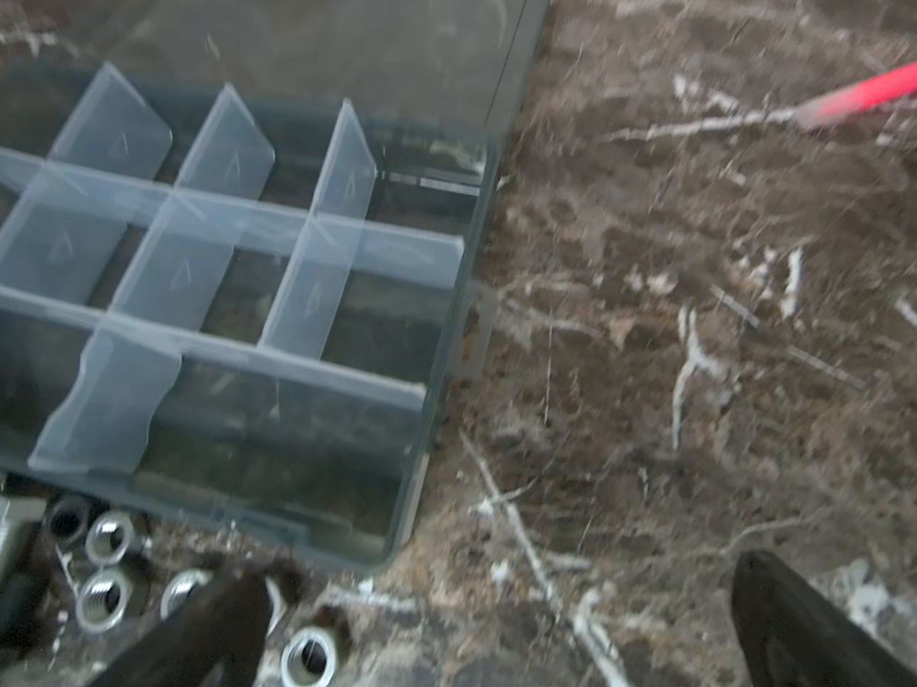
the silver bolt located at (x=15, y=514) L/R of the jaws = Left
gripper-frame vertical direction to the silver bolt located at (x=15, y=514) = Down
